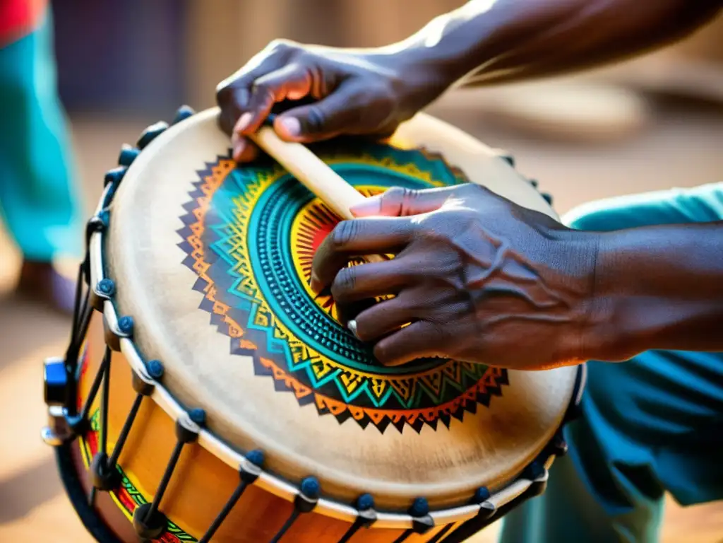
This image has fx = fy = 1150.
[request] Not the length, the width: how wide is the wooden drumstick?
[reply] 1.6 cm
[request] Not the length, the width: how wide is the drum head?
[reply] 24.9 cm
[request] depth from camera for the drum head
[reply] 57.9 cm
